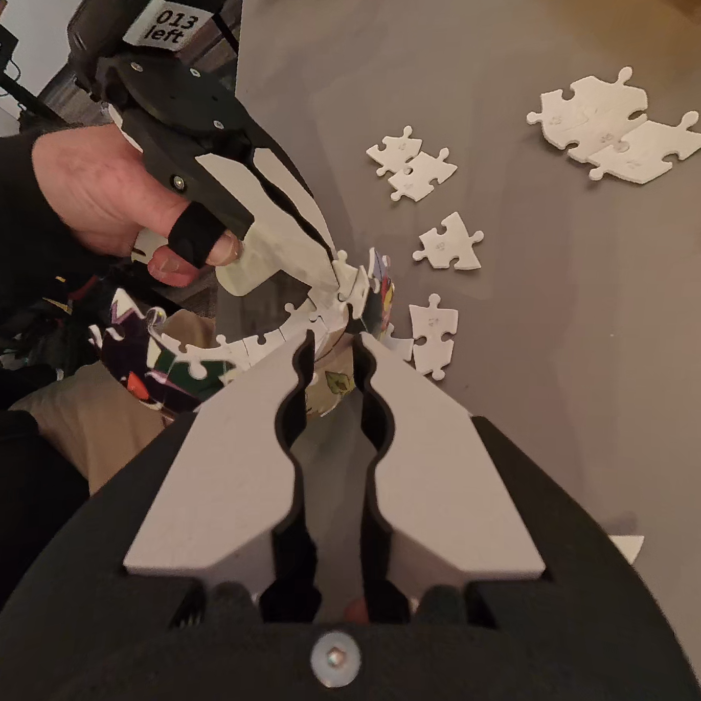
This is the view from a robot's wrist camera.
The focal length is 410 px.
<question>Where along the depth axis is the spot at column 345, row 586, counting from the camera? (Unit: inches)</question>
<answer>7.0 in</answer>
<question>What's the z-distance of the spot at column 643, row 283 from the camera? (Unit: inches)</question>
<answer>6.7 in</answer>
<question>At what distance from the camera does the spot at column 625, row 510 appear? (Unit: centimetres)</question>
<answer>14.2 cm</answer>
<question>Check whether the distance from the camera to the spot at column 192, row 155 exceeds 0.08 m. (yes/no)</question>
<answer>Yes</answer>
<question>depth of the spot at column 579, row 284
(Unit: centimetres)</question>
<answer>18.2 cm</answer>
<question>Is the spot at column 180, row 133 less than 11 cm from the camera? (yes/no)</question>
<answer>No</answer>
